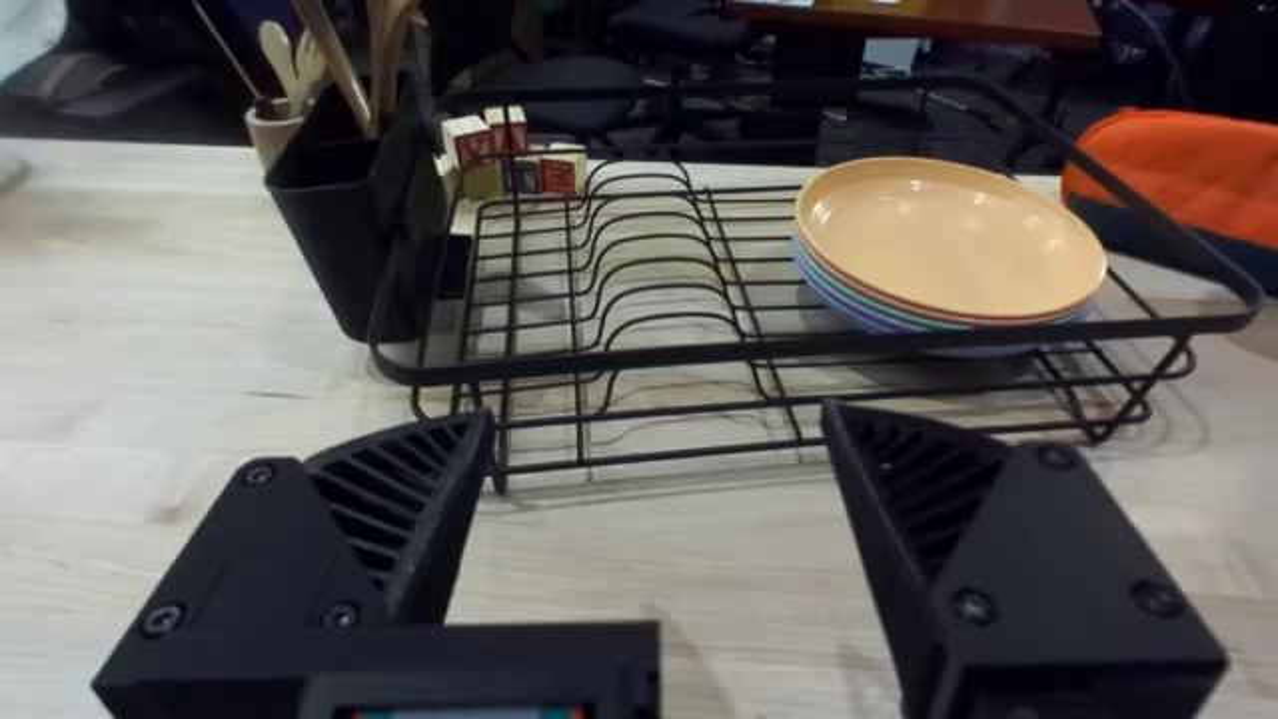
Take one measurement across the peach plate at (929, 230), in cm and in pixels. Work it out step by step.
Actual size ≈ 17.4 cm
Edges: (797, 211), (1105, 270)
Size in the image = √((1105 − 797)² + (270 − 211)²) = 314 px
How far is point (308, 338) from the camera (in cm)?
45.4
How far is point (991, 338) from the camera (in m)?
0.348
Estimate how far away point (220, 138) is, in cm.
135.6
